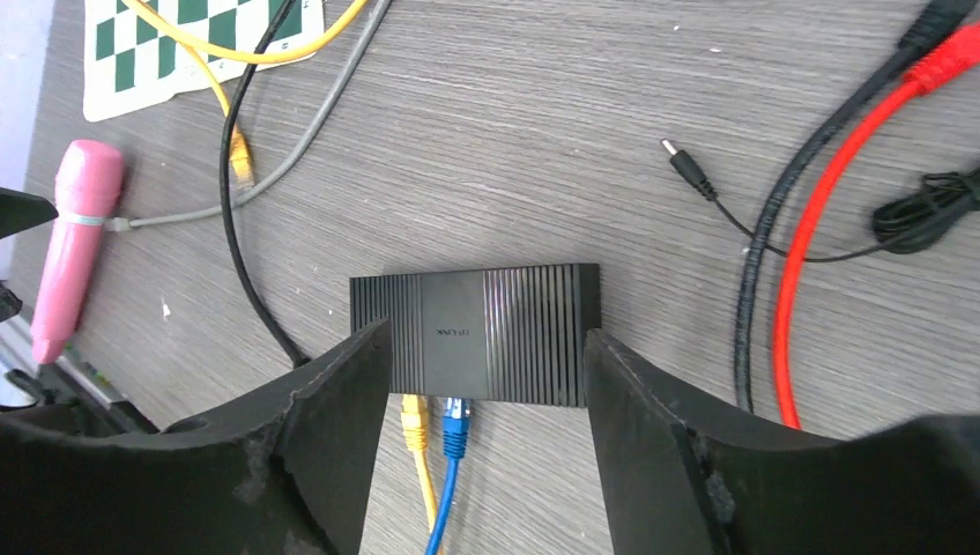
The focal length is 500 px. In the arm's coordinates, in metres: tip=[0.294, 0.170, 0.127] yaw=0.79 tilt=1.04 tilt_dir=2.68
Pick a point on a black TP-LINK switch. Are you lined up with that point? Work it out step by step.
Black TP-LINK switch: at (491, 326)
Spot straight below the gripper: (574, 330)
Error right in the image ≈ -0.042 m
Error up in the image ≈ 0.002 m
Image right, in the arm's axes = (cos(yaw), sin(yaw)) = (cos(0.79), sin(0.79)) = (0.704, 0.710)
Image up, in the arm's axes = (-sin(yaw), cos(yaw)) = (-0.710, 0.704)
Move = error right · image right + error up · image up = -0.042 · (0.704, 0.710) + 0.002 · (-0.710, 0.704) = (-0.031, -0.028) m
Goal = tip + move = (0.294, 0.170) + (-0.031, -0.028) = (0.263, 0.142) m
Length of the move = √((-0.031)² + (-0.028)²) = 0.042 m
Lined up (within 0.02 m)? 0.042 ≥ 0.02, so no
